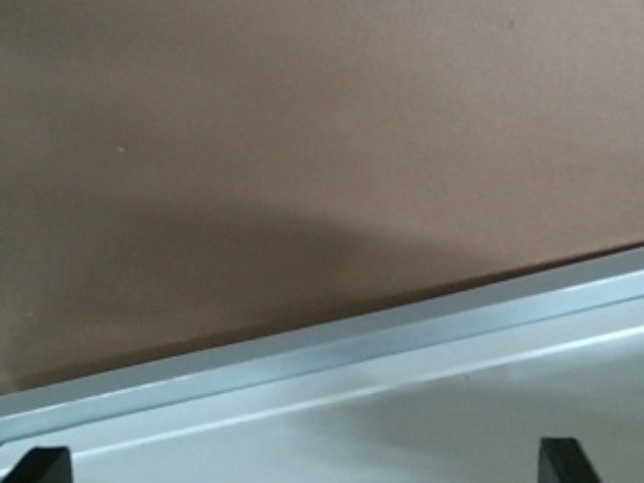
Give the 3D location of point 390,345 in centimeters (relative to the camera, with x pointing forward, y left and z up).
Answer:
(20.7, -1.8, -2.6)

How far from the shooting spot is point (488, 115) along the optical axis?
7.56 inches

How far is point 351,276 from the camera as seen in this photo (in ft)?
0.716

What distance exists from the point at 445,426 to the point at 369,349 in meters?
0.028

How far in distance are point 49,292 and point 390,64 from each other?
114mm

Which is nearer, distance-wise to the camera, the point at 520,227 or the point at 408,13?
the point at 408,13

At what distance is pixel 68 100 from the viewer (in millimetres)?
194

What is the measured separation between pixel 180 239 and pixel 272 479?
2.72 inches

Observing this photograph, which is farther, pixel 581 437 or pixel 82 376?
pixel 82 376

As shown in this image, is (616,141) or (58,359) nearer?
(616,141)

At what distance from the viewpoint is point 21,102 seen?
0.195 m

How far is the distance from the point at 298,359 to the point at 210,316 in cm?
3.1

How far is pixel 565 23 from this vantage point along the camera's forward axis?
0.179 meters

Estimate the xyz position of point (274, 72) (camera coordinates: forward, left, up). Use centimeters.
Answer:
(18.9, 1.1, 4.1)

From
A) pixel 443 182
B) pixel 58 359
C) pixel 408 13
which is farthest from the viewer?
pixel 58 359

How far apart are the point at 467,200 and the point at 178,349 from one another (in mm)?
94

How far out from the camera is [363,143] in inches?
7.77

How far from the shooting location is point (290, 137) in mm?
197

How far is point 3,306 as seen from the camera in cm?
22.7

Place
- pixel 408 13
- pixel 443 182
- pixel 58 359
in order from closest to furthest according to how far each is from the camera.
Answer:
pixel 408 13 < pixel 443 182 < pixel 58 359

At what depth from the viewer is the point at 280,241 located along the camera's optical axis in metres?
0.213

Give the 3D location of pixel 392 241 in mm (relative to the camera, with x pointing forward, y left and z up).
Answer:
(212, -19, 0)

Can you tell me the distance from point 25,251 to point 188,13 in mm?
82
